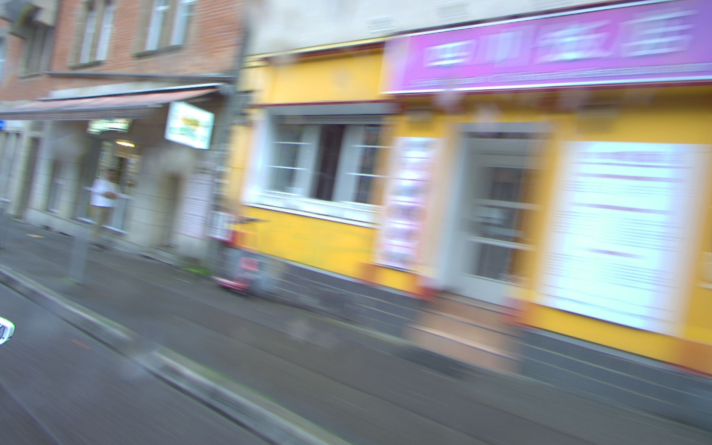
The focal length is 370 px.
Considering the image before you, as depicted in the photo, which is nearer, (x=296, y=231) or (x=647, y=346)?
(x=647, y=346)

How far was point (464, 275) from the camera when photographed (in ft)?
18.5

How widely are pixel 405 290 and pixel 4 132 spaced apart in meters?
17.3

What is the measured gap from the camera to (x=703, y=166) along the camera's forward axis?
3341mm

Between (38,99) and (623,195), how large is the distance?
16.5 metres

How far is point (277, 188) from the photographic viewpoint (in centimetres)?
682

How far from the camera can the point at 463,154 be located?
506 cm

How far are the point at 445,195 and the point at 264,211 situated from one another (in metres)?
3.08

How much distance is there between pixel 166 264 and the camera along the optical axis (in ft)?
25.0

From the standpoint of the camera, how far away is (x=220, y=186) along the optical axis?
6745 millimetres

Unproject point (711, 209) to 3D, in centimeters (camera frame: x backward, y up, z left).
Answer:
(-328, 20, -317)

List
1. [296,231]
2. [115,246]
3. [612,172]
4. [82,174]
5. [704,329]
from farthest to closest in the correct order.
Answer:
[82,174]
[115,246]
[296,231]
[612,172]
[704,329]

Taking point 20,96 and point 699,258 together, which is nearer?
point 699,258

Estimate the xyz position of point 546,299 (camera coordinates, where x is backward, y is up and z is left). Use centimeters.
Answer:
(-391, -69, -202)

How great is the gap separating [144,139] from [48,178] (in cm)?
573

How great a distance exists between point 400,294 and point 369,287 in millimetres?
442

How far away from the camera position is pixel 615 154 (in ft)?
12.1

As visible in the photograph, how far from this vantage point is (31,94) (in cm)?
1274

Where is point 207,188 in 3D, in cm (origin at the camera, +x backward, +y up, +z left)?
(-712, 82, 292)

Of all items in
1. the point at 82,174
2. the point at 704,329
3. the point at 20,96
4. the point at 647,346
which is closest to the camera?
the point at 704,329

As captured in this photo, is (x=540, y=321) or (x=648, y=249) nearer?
(x=648, y=249)

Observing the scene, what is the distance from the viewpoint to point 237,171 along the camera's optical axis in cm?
665

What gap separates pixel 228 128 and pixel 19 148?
12.4m
